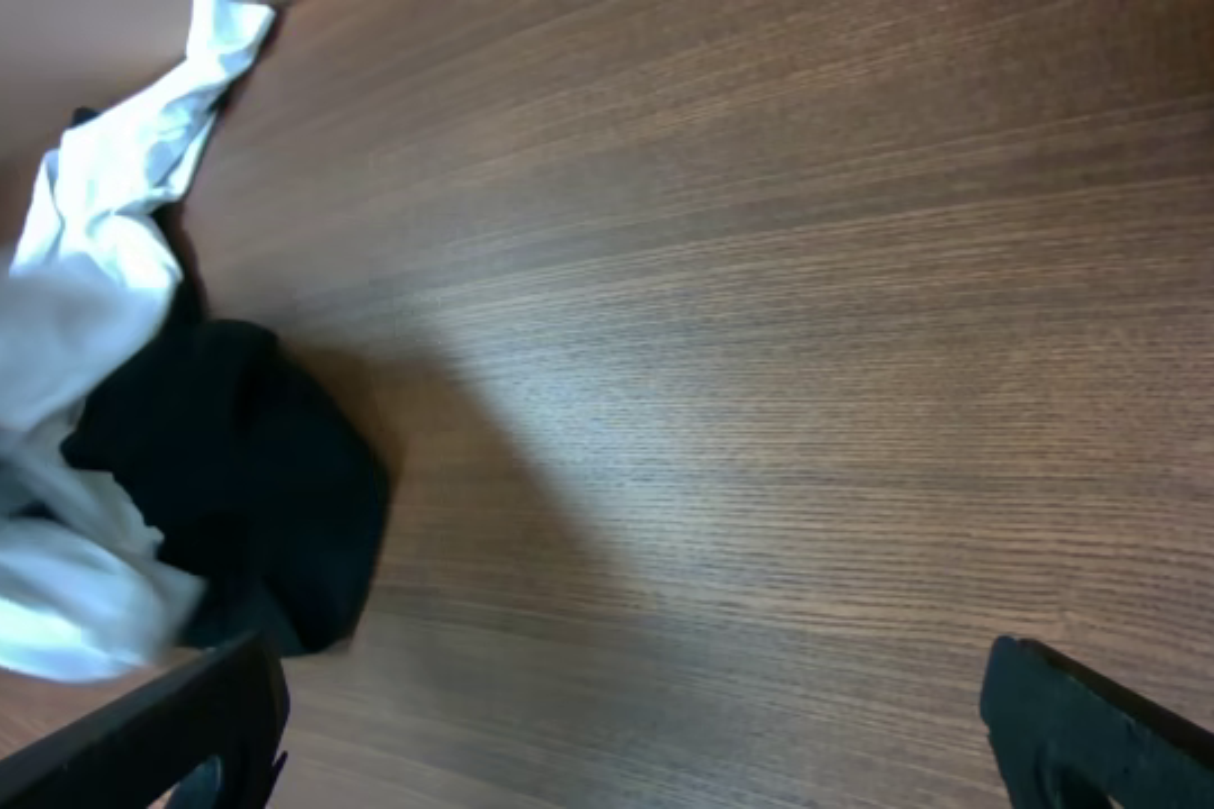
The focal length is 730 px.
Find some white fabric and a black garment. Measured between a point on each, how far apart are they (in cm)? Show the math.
White fabric: pixel (64, 607), depth ≈ 33.8 cm
Black garment: pixel (239, 459), depth ≈ 38.7 cm
Gap in the image plane ≈ 8.6 cm
Depth gap = 38.7 - 33.8 = 4.9 cm
Distance = sqrt(gap in the image plane^2 + depth gap^2) = sqrt(8.6^2 + 4.9^2) = 9.9 cm
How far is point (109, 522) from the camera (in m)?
0.372
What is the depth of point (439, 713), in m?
0.332
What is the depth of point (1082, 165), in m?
0.236
